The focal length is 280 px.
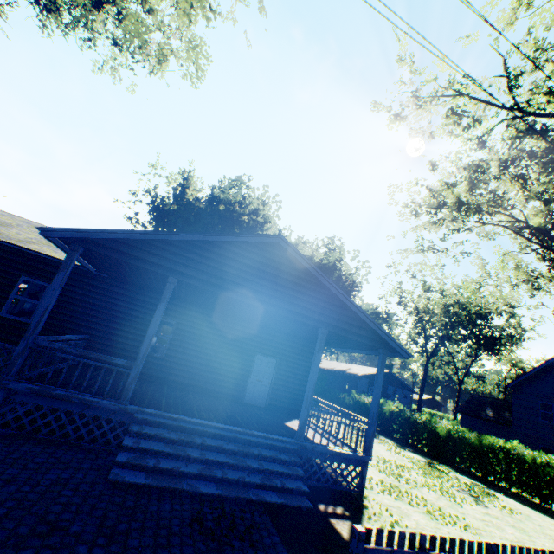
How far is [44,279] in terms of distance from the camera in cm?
1095

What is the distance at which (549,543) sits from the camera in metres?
8.95

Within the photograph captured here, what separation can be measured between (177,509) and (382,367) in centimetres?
719

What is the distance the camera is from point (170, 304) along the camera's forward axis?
1235 centimetres

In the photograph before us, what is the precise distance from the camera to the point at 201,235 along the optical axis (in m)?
7.75

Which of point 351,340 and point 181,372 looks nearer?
point 351,340

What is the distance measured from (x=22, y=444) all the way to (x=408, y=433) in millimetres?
23066

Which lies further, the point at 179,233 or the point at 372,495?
the point at 372,495

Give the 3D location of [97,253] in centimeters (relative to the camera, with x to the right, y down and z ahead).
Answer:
(-484, -64, 746)

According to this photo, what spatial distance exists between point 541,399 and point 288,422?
88.1 feet

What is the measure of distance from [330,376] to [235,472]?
46.1 metres

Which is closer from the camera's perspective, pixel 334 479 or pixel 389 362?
pixel 334 479

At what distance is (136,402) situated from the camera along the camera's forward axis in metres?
7.77

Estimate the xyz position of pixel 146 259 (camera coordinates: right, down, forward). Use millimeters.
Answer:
(-3619, -493, 7695)

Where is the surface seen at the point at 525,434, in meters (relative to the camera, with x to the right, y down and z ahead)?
(21.97, 13.95, 24.45)

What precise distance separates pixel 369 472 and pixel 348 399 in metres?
19.3

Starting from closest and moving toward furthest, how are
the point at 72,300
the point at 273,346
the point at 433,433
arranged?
the point at 72,300 → the point at 273,346 → the point at 433,433

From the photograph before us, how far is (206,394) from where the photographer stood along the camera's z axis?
39.4ft

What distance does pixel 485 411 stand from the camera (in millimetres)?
28500

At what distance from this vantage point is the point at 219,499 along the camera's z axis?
5938mm

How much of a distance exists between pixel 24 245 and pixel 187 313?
6.31 meters

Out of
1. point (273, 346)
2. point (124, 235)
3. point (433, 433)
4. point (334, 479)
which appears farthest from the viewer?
point (433, 433)

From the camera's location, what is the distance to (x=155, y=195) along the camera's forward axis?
39469 mm
